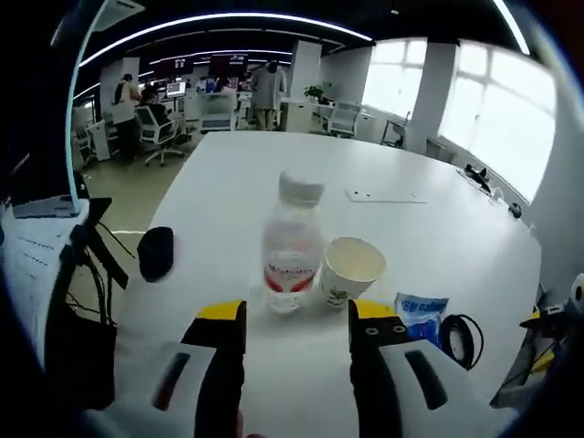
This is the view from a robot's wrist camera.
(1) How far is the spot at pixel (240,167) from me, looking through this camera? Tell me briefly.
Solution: Seen from the camera, the spot at pixel (240,167) lies at a depth of 515 mm.
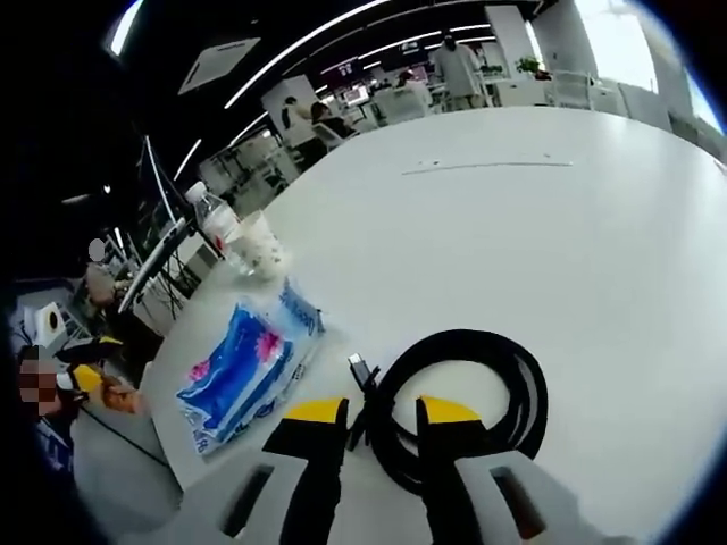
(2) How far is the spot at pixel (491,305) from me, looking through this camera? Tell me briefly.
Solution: Seen from the camera, the spot at pixel (491,305) lies at a depth of 162 mm.
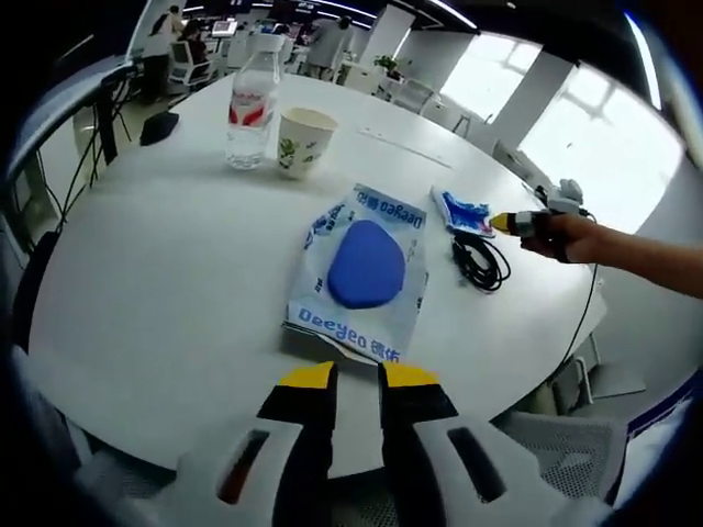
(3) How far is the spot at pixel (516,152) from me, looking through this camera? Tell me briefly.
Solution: Seen from the camera, the spot at pixel (516,152) lies at a depth of 2177 mm.
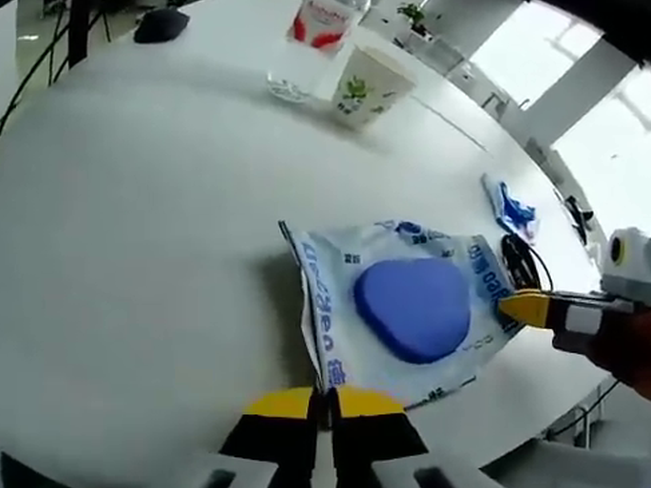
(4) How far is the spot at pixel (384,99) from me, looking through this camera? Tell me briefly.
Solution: Seen from the camera, the spot at pixel (384,99) lies at a depth of 242 mm.
